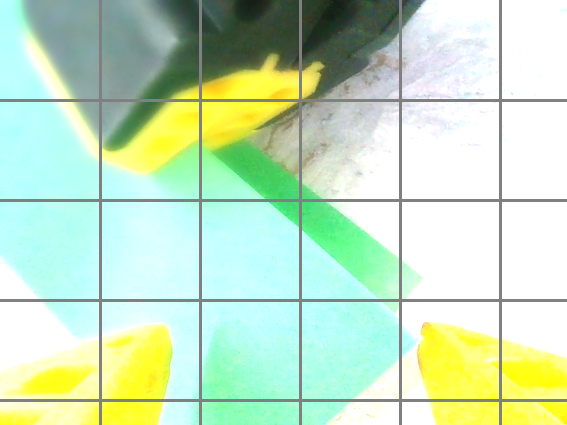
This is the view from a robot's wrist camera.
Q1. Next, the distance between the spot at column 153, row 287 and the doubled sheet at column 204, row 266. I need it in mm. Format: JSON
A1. {"estimate_mm": 20}

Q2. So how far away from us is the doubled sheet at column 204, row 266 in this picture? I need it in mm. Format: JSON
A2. {"estimate_mm": 94}

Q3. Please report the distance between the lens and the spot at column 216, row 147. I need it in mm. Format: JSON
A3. {"estimate_mm": 103}

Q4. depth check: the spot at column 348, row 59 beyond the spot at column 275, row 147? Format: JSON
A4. {"estimate": false}

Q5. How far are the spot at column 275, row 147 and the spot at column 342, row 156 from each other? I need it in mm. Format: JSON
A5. {"estimate_mm": 24}

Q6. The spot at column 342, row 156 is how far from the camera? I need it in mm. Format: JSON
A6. {"estimate_mm": 120}

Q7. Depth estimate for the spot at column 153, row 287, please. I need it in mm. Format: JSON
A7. {"estimate_mm": 102}

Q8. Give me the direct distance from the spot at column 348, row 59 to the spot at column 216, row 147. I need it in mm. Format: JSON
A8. {"estimate_mm": 48}

